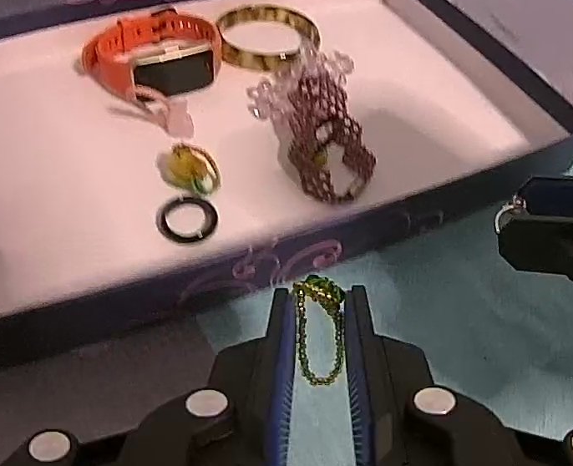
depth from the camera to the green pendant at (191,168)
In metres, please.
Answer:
About 0.204 metres.
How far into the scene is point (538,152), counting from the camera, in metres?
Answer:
About 0.201 metres.
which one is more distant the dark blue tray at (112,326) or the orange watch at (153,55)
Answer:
The orange watch.
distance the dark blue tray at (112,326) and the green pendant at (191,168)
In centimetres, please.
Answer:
About 7.5 centimetres.
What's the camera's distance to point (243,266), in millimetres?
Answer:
About 163 millimetres.
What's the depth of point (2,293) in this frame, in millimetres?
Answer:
About 168 millimetres.
